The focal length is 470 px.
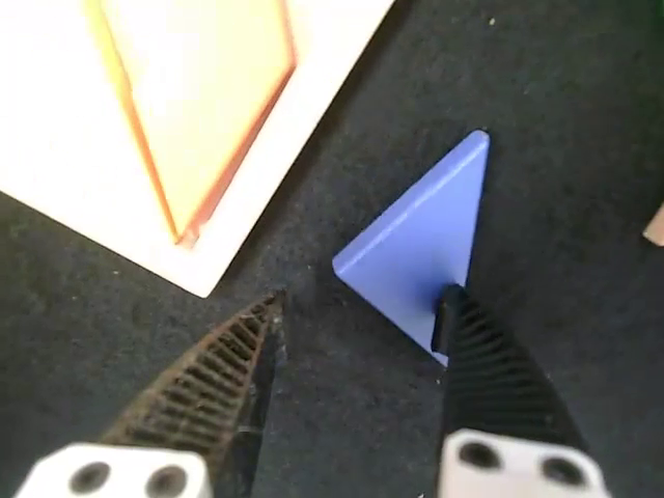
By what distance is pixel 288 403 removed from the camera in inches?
5.88

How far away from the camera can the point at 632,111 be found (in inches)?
4.33

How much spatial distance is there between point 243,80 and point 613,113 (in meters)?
0.086

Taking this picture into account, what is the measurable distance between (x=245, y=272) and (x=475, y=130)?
0.070 metres

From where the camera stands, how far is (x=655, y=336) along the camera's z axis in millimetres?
136

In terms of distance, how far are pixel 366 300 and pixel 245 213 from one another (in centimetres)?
4.0

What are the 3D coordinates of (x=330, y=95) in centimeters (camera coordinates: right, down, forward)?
(0.1, -3.2, 10.5)

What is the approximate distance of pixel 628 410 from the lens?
0.148 m

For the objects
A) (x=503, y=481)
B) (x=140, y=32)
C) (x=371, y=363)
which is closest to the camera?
(x=503, y=481)

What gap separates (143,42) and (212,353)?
69 mm

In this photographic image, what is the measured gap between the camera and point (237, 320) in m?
0.115

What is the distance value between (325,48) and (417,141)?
0.031m

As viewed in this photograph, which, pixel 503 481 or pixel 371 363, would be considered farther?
pixel 371 363

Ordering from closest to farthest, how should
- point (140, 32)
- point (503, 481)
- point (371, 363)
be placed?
point (503, 481), point (140, 32), point (371, 363)

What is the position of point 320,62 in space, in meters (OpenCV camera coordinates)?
(-0.001, -0.039, 0.103)

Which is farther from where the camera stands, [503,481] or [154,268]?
[154,268]

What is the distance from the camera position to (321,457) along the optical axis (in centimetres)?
15.9

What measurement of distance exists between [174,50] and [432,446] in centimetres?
13.9

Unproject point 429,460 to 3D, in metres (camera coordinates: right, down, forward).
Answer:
(0.035, 0.073, 0.159)

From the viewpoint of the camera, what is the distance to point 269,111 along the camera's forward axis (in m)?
0.106

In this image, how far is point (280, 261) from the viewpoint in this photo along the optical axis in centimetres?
12.8

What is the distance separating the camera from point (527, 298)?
0.132m

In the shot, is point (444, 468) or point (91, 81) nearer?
point (444, 468)
